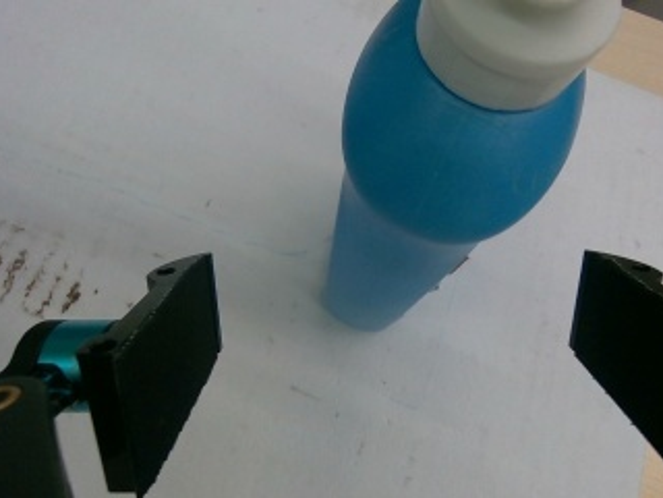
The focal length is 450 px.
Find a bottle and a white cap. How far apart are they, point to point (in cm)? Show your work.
Bottle: pixel (465, 98), depth: about 8.4 cm
White cap: pixel (508, 48), depth: about 7.1 cm
Difference across the image: about 0.5 cm
Depth difference = 8.4 - 7.1 = 1.3 cm
Total distance = sqrt(difference across the image^2 + depth difference^2) = sqrt(0.5^2 + 1.3^2) = 1.4 cm
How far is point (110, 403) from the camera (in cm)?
6.5
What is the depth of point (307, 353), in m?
0.240
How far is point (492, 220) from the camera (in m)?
0.095
